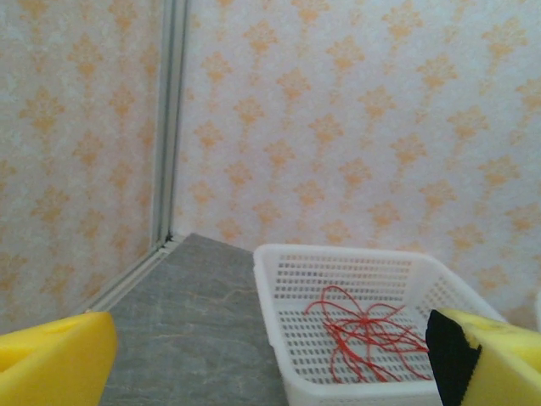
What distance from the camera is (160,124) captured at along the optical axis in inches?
24.46

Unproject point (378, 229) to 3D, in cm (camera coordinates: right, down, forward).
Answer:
(20.1, 5.0, 62.5)

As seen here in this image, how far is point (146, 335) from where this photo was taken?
467 millimetres

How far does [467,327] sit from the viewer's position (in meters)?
0.08

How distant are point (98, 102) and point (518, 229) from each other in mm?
693

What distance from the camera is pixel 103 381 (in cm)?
8.9

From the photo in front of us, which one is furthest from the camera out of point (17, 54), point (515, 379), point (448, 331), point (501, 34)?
point (501, 34)

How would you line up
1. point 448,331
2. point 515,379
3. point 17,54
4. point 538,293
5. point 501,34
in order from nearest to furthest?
point 515,379, point 448,331, point 17,54, point 501,34, point 538,293

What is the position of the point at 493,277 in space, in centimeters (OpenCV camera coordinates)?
(40.1, 13.3, 59.9)

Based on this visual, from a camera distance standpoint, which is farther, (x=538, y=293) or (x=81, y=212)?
(x=538, y=293)

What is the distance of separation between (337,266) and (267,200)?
18.7cm

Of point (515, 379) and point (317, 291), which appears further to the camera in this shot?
point (317, 291)

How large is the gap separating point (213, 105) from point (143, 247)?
0.33m

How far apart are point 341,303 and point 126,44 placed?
0.54 metres

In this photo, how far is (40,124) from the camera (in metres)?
0.39

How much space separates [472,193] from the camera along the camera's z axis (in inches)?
22.05

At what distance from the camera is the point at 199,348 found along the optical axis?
46.3 centimetres

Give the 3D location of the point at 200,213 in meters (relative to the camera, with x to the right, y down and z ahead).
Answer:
(-0.151, 0.023, 0.713)

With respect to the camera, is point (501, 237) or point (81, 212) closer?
point (81, 212)

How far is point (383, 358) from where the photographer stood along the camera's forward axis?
1.655ft

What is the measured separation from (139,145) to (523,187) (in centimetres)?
64.7

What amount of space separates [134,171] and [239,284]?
27.9cm

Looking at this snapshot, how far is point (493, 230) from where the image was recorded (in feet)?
1.88
